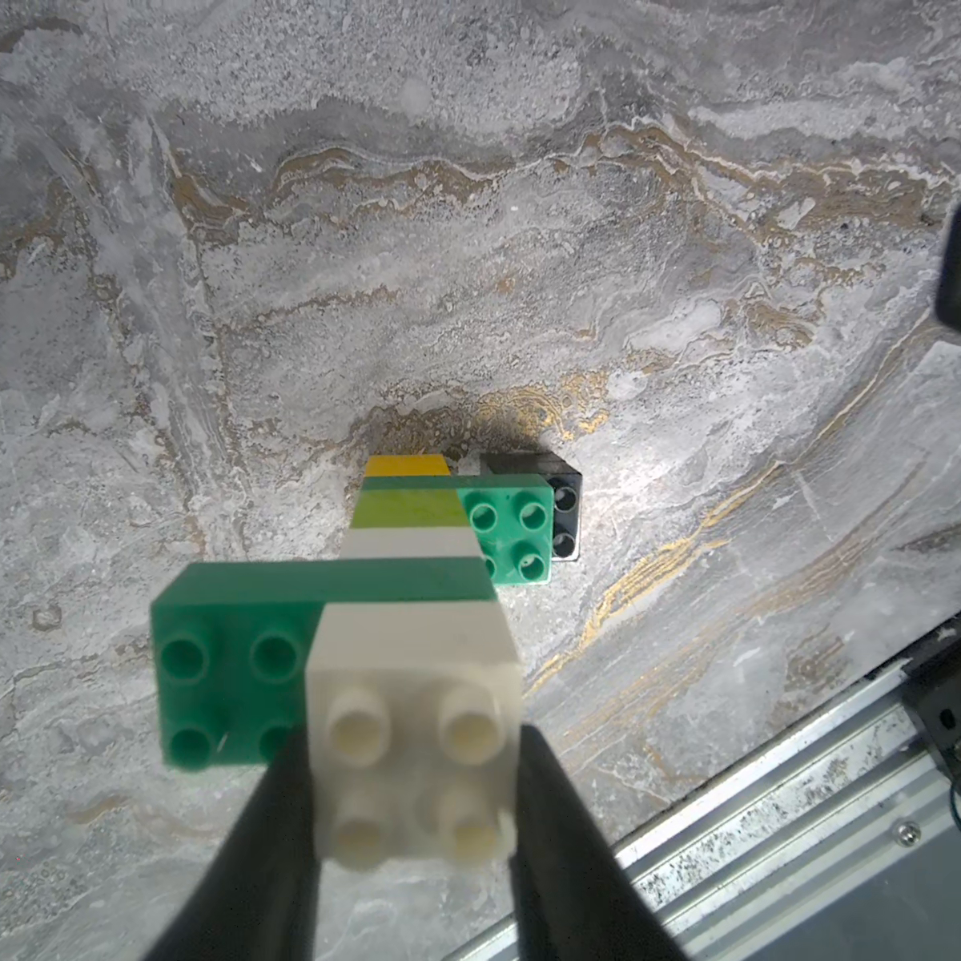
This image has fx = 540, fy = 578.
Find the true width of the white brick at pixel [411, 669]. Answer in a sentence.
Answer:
I'd put it at 3.0 centimeters.
